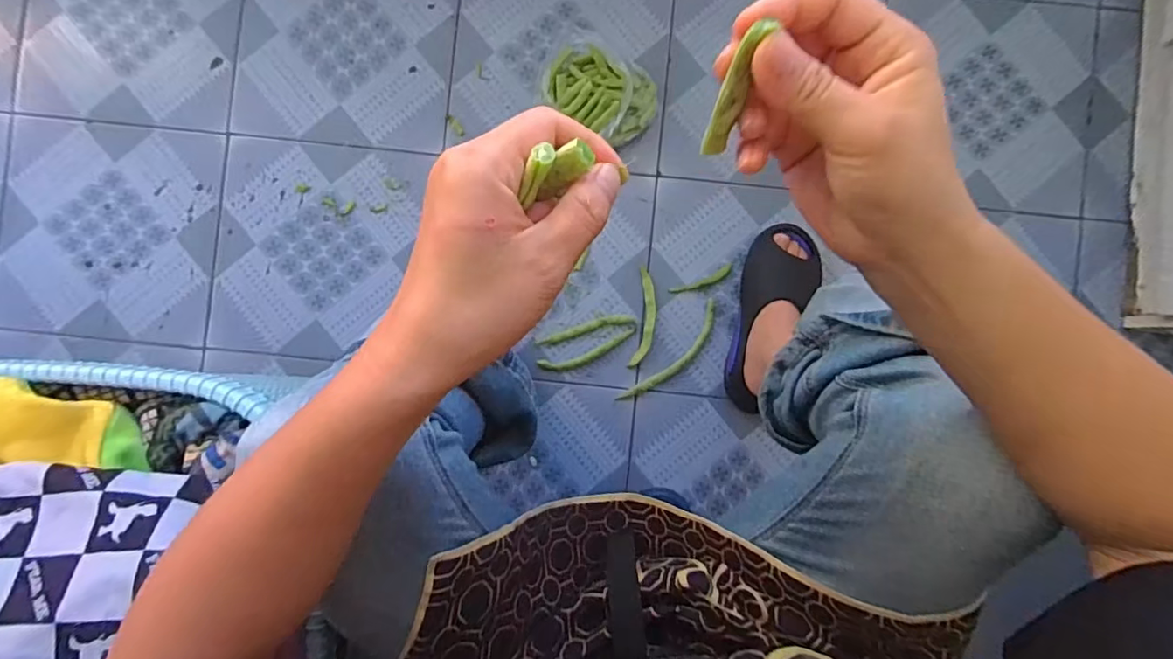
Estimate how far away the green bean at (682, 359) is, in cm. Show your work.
Endpoints: (715, 301), (621, 400)
Actual size ≈ 19.0 cm
Size in pixels = √((715 - 621)² + (400 - 301)²) = 137 px
Focal length ≈ 550 px
Distance from the camera = focal length × actual size / size in pixels = 550 × 19.0 / 137 = 76.3 cm
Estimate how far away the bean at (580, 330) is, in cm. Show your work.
Endpoints: (536, 341), (635, 317)
Actual size ≈ 14.1 cm
Size in pixels = √((635 - 536)² + (341 - 317)²) = 102 px
Distance from the camera = focal length × actual size / size in pixels = 550 × 14.1 / 102 = 76.0 cm
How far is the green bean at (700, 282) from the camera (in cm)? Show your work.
Endpoints: (670, 293), (732, 265)
Actual size ≈ 9.4 cm
Size in pixels = √((732 - 670)² + (293 - 265)²) = 68 px
Distance from the camera = focal length × actual size / size in pixels = 550 × 9.4 / 68 = 76.0 cm
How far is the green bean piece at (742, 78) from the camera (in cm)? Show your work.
Endpoints: (767, 18), (706, 155)
Actual size ≈ 6.0 cm
Size in pixels = √((767 - 706)² + (155 - 18)²) = 150 px
Distance from the camera = focal length × actual size / size in pixels = 550 × 6.0 / 150 = 22.0 cm
